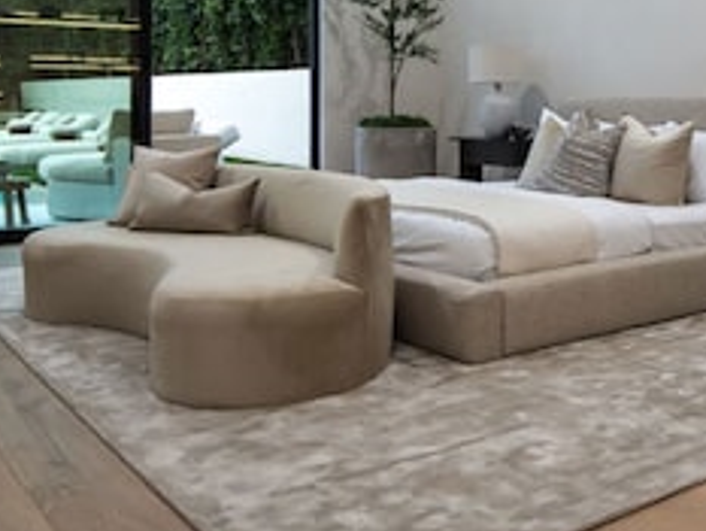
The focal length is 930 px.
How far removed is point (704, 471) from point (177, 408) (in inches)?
61.6

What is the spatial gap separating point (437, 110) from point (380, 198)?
463 cm

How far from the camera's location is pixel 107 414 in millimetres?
2990

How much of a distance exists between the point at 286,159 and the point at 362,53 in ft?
3.31

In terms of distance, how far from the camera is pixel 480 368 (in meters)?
3.26

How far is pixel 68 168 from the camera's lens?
21.6 ft

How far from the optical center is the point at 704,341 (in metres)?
3.45

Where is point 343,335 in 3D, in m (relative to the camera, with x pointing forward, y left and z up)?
(3.02, 0.01, -0.21)

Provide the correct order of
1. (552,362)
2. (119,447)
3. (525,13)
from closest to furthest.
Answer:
(119,447) < (552,362) < (525,13)

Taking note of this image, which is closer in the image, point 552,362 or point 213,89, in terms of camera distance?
point 552,362

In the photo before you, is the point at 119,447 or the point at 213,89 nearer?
the point at 119,447

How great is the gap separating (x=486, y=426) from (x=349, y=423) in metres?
0.39

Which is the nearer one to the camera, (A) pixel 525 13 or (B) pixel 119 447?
(B) pixel 119 447

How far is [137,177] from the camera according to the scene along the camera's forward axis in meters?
4.30

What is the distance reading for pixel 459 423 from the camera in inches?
108

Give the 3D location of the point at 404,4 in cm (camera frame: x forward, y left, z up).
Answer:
(714, -41, 205)

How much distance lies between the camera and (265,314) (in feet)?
9.52

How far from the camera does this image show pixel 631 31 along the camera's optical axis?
5.66 m

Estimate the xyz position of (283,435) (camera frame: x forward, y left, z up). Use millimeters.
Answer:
(2734, 170, -456)

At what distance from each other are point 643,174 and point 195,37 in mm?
3734

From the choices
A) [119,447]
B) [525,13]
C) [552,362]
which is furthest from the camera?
[525,13]

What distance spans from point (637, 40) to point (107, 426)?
414 centimetres

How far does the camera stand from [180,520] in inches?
89.5
